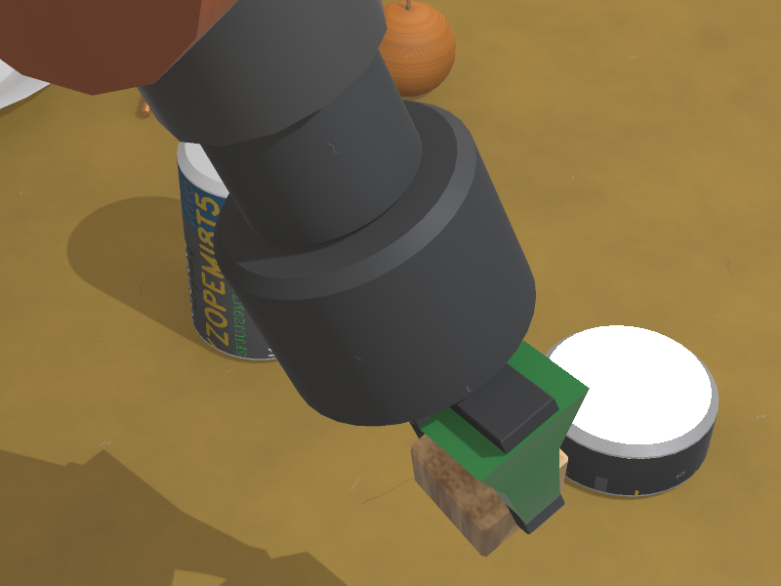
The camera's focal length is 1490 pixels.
(1) am i right that pixel (388, 408) is further from camera than the can at (636, 410)
(Y/N)
Solution: N
(2) how much behind pixel (606, 463) is pixel (480, 140)
[centimetres]
Solution: 22.0
(3) checking depth order, pixel (313, 0) or pixel (216, 270) nearer the camera?
Solution: pixel (313, 0)
